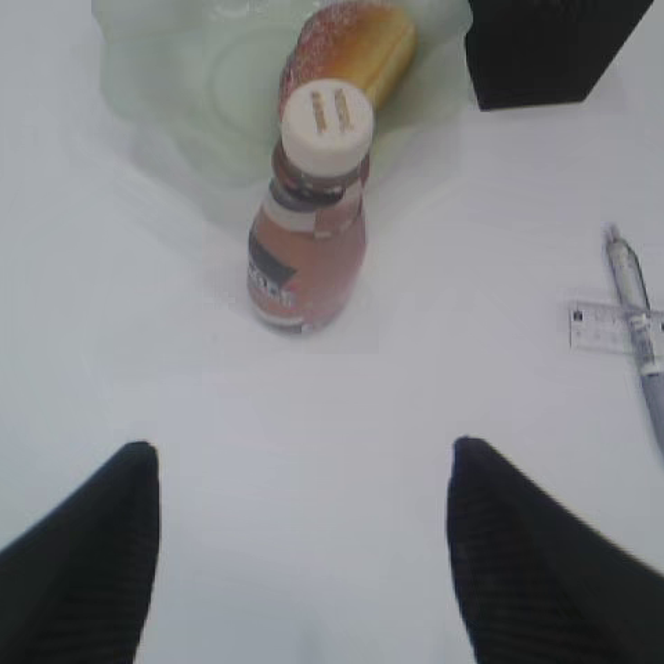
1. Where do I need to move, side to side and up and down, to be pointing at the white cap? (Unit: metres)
right by 0.009 m / up by 0.052 m
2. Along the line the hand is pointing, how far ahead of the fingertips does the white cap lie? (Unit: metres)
approximately 0.140 m
